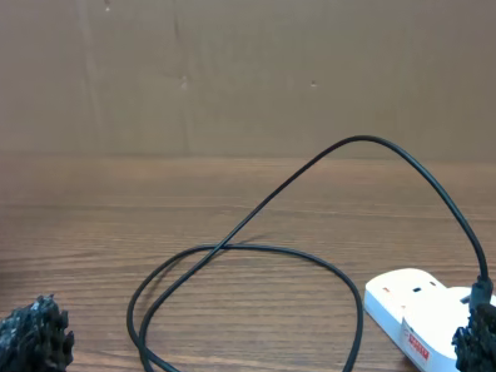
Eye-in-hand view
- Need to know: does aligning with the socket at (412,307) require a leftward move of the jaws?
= No
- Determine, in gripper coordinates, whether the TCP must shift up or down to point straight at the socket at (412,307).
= Down
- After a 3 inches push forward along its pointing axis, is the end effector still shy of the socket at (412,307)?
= Yes
